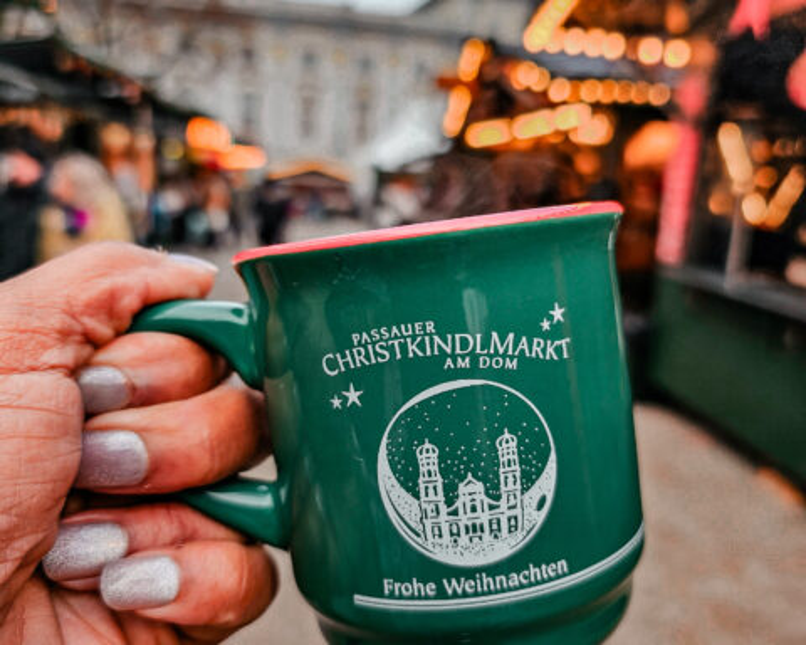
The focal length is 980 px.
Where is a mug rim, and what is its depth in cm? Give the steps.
Location: (427, 229)
Edges: (232, 259), (618, 205)
Span in pixels = sqrt((618 - 232)**2 + (259 - 205)**2) = 390 px
Physical span ~ 7.8 cm
Distance from the camera = focal length * physical span / span in pixels = 980 * 7.8 / 390 = 19.6 cm
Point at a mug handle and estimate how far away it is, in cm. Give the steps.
Location: (240, 353)
Edges: (197, 301), (262, 541)
Span in pixels = sqrt((262 - 197)**2 + (541 - 301)**2) = 249 px
Physical span ~ 5.8 cm
Distance from the camera = focal length * physical span / span in pixels = 980 * 5.8 / 249 = 22.8 cm
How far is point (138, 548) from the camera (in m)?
0.229
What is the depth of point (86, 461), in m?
0.222
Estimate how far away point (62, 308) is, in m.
0.229
